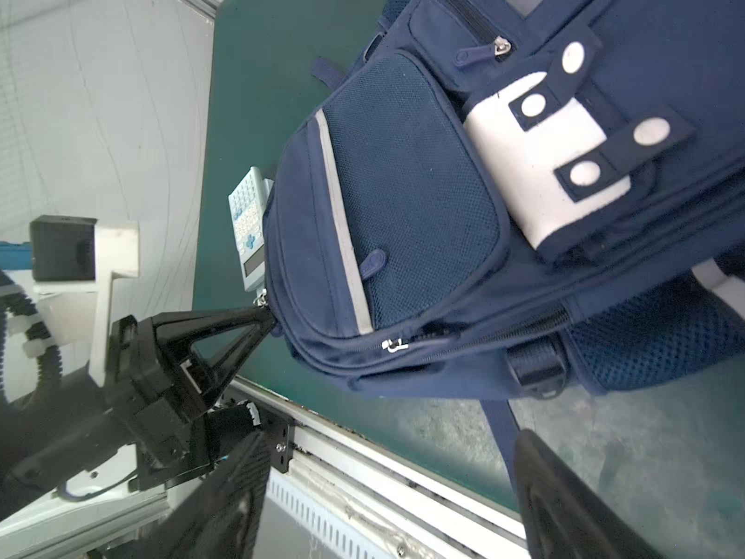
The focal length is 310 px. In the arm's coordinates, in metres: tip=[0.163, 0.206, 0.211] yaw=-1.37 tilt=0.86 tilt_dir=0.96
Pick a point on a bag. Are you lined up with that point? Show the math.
Bag: pixel (544, 206)
Spot straight below the gripper: (536, 362)
Gap right in the picture ≈ 0.032 m
Gap up in the picture ≈ 0.087 m
Picture right, in the arm's axes = (cos(yaw), sin(yaw)) = (cos(-1.37), sin(-1.37)) = (0.199, -0.980)
Picture up, in the arm's axes = (-sin(yaw), cos(yaw)) = (0.980, 0.199)
Move = gap right × picture right + gap up × picture up = 0.032 × (0.199, -0.980) + 0.087 × (0.980, 0.199) = (0.092, -0.014) m
New position = tip + move = (0.163, 0.206) + (0.092, -0.014) = (0.255, 0.192) m
Distance to move = √(0.092² + (-0.014)²) = 0.093 m
Lined up (within 0.02 m)? 0.093 ≥ 0.02, so no
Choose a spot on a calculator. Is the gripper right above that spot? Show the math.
Calculator: pixel (249, 194)
Spot straight below the gripper: (536, 362)
Gap right in the picture ≈ -0.368 m
Gap up in the picture ≈ 0.201 m
Picture right, in the arm's axes = (cos(yaw), sin(yaw)) = (cos(-1.37), sin(-1.37)) = (0.199, -0.980)
Picture up, in the arm's axes = (-sin(yaw), cos(yaw)) = (0.980, 0.199)
Move = gap right × picture right + gap up × picture up = -0.368 × (0.199, -0.980) + 0.201 × (0.980, 0.199) = (0.124, 0.401) m
New position = tip + move = (0.163, 0.206) + (0.124, 0.401) = (0.287, 0.607) m
Distance to move = √(0.124² + 0.401²) = 0.420 m
Lined up (within 0.02 m)? 0.420 ≥ 0.02, so no
